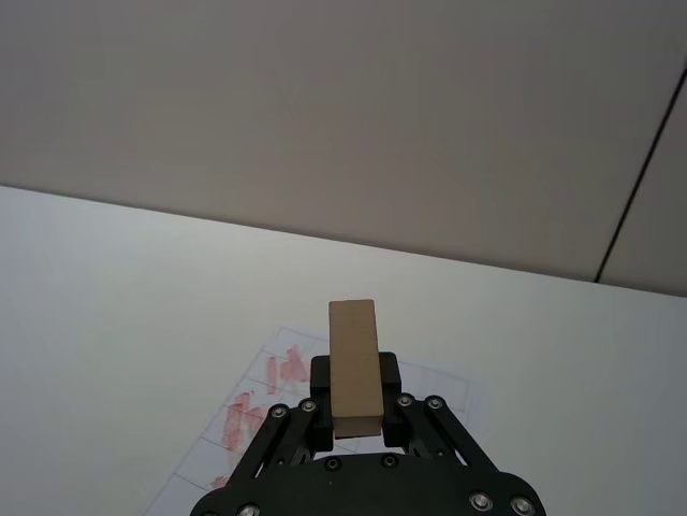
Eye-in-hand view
distance camera to the paper at (257, 399) - 365 mm.
farther from viewpoint the stamp at (352, 371) vs pixel (395, 198) - Pixel (395, 198).
camera-to-pixel (115, 453) distance - 337 mm.
pixel (170, 476) distance from viewpoint - 321 mm.
pixel (433, 387) camera range - 360 mm.
range to pixel (179, 140) - 518 mm.
